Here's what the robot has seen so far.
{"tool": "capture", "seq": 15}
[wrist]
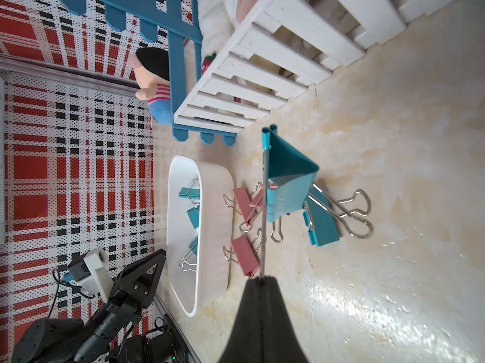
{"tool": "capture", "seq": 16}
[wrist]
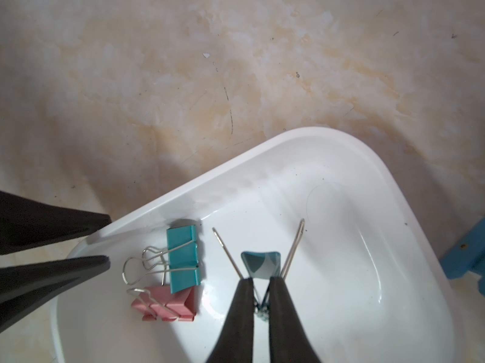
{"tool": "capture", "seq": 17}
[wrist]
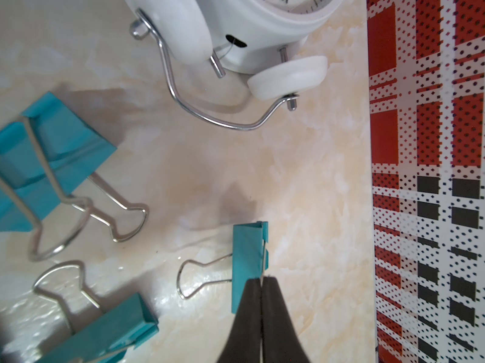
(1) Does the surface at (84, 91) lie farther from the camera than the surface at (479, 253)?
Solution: no
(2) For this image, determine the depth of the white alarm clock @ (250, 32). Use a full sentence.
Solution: From the lens, the white alarm clock @ (250, 32) is about 10.6 cm away.
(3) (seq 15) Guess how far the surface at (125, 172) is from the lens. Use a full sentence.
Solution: The distance between the lens and the surface at (125, 172) is 85.9 cm.
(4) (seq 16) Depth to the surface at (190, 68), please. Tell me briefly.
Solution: The depth of the surface at (190, 68) is 22.4 cm.
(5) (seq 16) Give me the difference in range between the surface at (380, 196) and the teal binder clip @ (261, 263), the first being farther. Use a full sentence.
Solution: Relative to the teal binder clip @ (261, 263), the surface at (380, 196) is further back by 2.3 cm.
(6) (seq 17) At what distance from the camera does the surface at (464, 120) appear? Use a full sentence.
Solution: The estimated depth of the surface at (464, 120) from the camera is 19.0 cm.
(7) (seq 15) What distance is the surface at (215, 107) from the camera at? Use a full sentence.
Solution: Looking through the camera, the surface at (215, 107) is about 25.9 cm away.
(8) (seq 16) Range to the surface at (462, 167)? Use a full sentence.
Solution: The camera sees the surface at (462, 167) at a depth of 15.6 cm.
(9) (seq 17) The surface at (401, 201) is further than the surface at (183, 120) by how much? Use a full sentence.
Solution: From the viewpoint, the surface at (401, 201) is farther than the surface at (183, 120) by approximately 12.4 cm.
